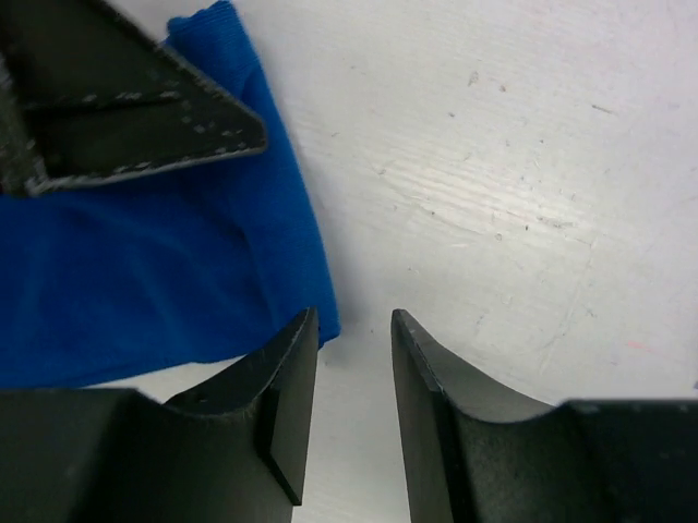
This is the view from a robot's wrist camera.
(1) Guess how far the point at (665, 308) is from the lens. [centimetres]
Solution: The point at (665, 308) sits about 20.7 cm away.
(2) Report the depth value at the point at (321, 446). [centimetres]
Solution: Around 22.1 cm.
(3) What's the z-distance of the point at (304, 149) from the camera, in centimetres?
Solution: It's 21.4 cm away.
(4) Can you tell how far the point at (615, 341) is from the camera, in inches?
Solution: Close to 8.2 in.
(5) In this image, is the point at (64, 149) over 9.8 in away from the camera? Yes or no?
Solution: no
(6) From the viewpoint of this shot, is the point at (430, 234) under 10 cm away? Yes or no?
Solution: no
